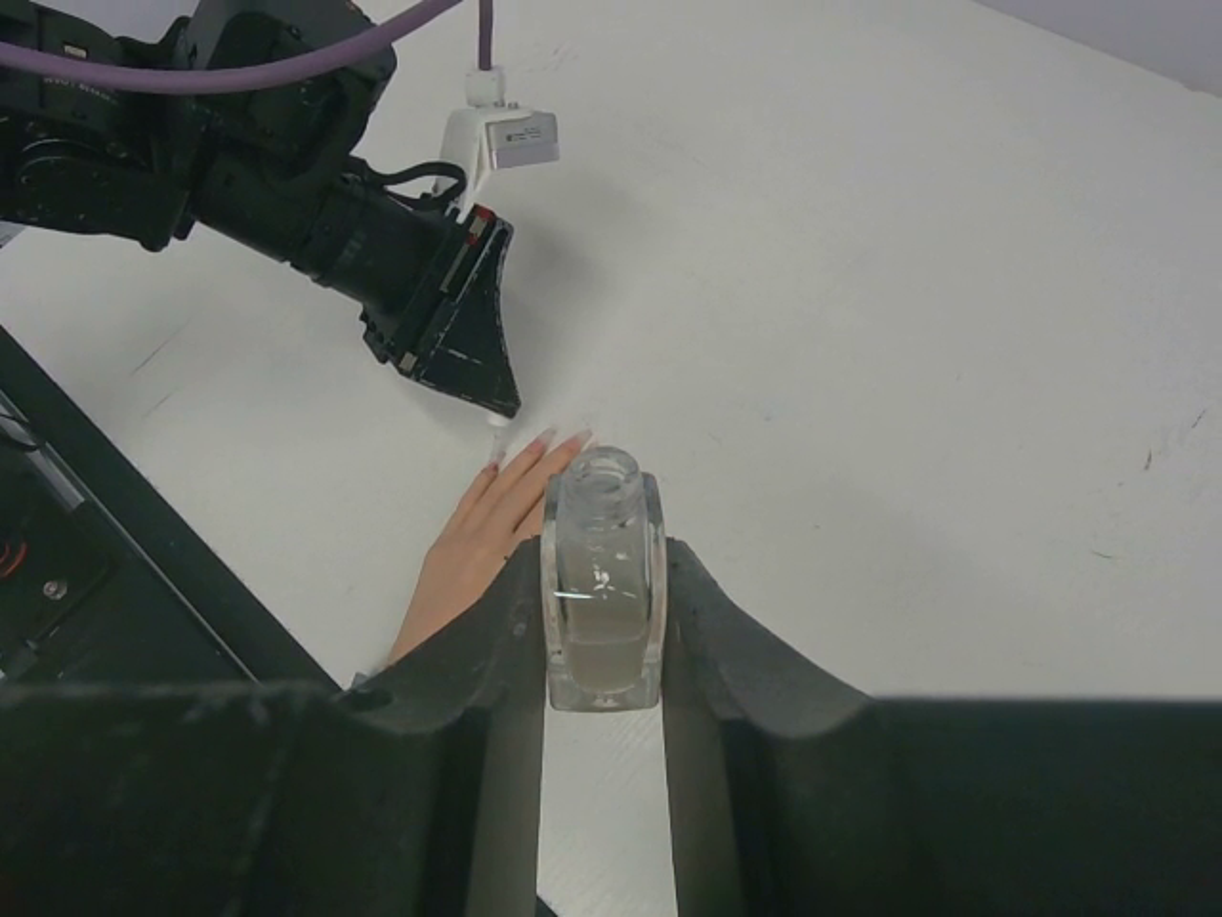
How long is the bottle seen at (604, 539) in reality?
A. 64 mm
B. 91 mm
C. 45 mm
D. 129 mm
C.
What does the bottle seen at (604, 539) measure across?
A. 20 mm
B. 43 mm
A.
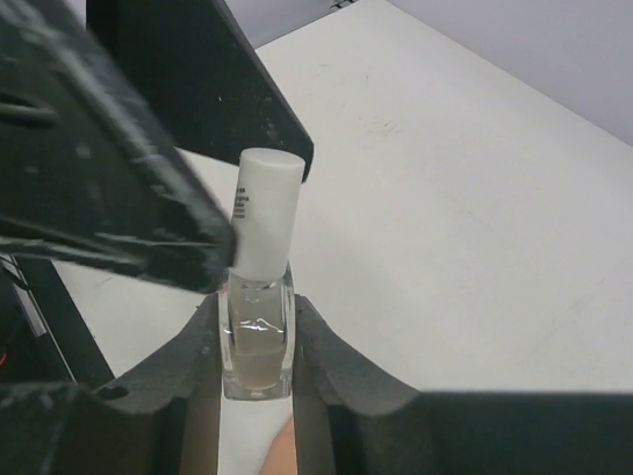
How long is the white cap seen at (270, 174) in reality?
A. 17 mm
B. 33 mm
B.
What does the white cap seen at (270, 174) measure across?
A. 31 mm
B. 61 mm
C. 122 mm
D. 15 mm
D.
